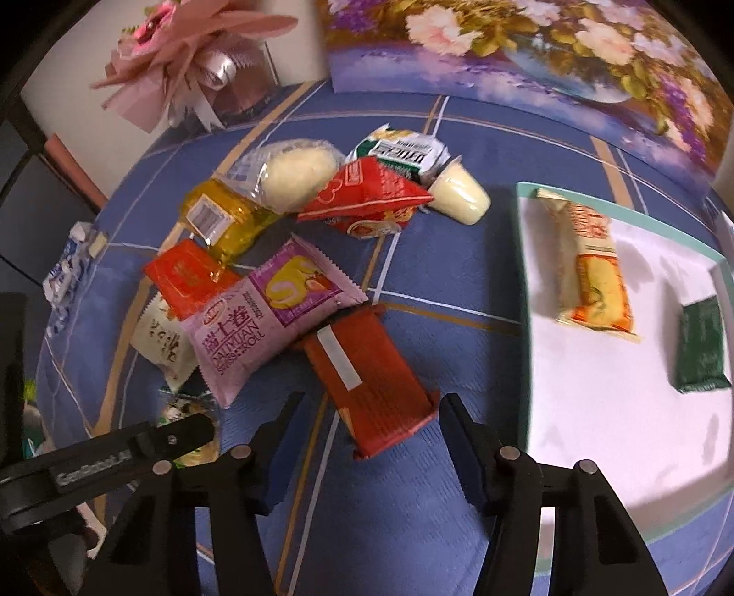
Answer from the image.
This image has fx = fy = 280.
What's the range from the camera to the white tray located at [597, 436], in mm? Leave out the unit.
117
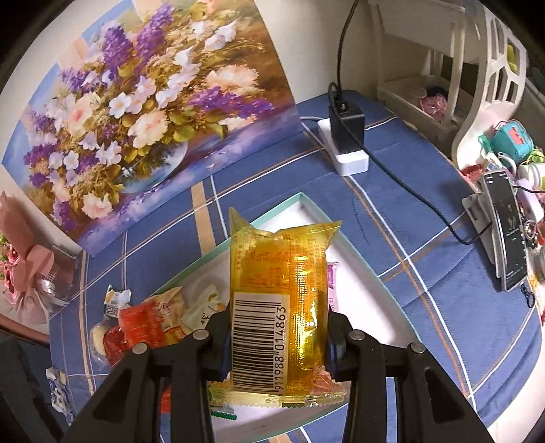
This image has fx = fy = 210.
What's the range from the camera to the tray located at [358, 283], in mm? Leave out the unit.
223
